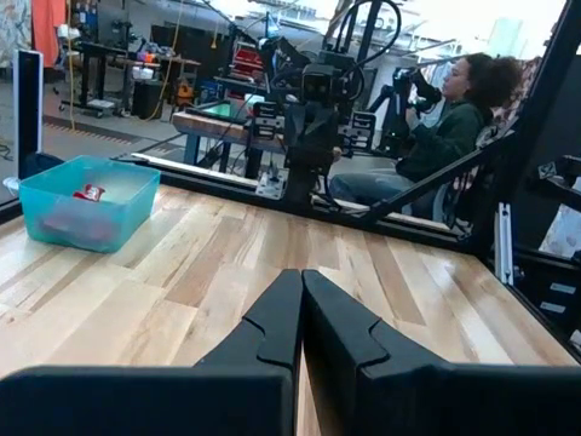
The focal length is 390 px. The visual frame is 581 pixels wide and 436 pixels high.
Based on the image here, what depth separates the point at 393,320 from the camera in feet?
1.551

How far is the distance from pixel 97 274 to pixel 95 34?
496.4cm

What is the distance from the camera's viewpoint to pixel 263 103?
1.985ft

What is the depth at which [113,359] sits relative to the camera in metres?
0.307

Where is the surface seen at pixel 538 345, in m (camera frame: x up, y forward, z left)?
(-0.158, 0.495, -0.305)

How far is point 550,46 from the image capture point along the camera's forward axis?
653 mm

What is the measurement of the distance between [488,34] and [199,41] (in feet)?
10.090

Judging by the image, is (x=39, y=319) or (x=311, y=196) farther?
(x=311, y=196)

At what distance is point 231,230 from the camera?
2.008 feet

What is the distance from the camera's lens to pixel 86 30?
435.6cm

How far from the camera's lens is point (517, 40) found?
405.7 centimetres

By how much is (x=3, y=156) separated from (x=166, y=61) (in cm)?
208.7

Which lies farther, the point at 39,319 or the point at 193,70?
the point at 193,70

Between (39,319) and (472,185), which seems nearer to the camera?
(39,319)

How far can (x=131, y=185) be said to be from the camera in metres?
0.624

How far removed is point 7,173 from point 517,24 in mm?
4863

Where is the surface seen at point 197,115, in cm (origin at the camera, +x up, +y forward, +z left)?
(48.6, 184.7, 44.3)
